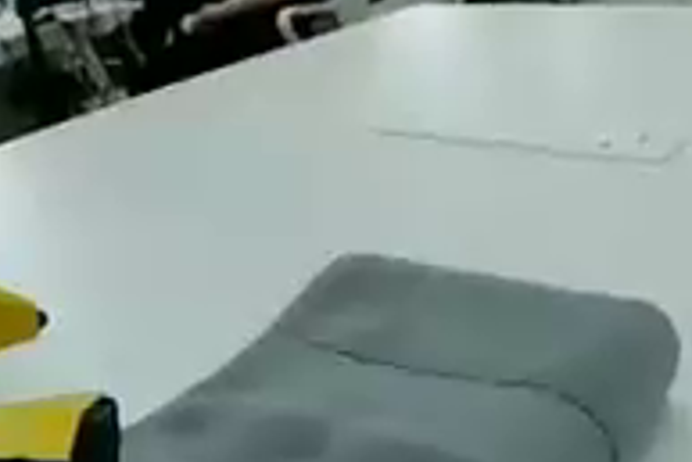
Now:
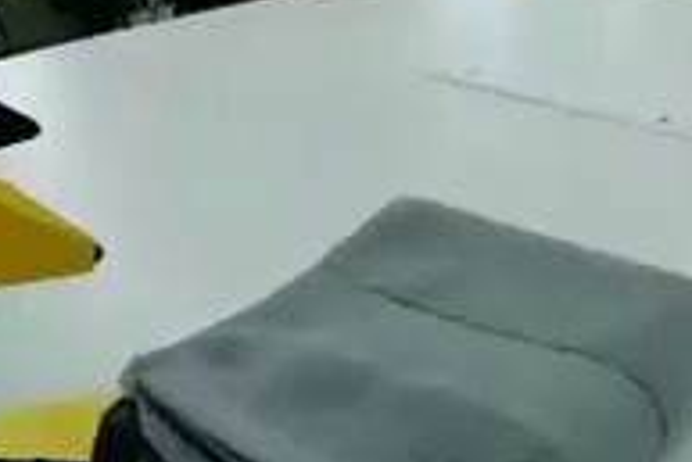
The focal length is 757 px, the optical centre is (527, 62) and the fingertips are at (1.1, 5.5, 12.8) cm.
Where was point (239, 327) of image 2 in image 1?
[199, 396]
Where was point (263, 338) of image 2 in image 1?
[222, 404]
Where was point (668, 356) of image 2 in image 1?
[614, 379]
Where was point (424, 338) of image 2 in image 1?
[374, 388]
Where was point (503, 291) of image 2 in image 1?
[448, 334]
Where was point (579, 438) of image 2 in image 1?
out of view
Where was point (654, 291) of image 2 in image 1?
[597, 317]
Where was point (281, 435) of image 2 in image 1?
out of view
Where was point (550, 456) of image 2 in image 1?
out of view
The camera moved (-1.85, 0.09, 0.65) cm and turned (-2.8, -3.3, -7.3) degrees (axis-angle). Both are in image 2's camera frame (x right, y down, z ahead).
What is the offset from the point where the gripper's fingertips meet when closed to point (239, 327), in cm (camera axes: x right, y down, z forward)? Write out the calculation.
Match in image 1: (199, 396)
Lens distortion: too large to triangulate
Depth ~ 26.2 cm
Right of the camera ~ -11.0 cm
Down from the camera ~ 10.1 cm
Offset = (right, down, depth) - fingertips = (-11.0, 10.1, 26.2) - (1.1, 5.5, 12.8) = (-12.1, 4.6, 13.4) cm
Between the fingers? no
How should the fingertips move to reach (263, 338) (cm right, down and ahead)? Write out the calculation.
Match in image 1: (222, 404)
Lens distortion: too large to triangulate
Depth ~ 25.1 cm
Right of the camera ~ -9.6 cm
Down from the camera ~ 10.1 cm
Offset = (right, down, depth) - fingertips = (-9.6, 10.1, 25.1) - (1.1, 5.5, 12.8) = (-10.7, 4.6, 12.3) cm
Between the fingers? no
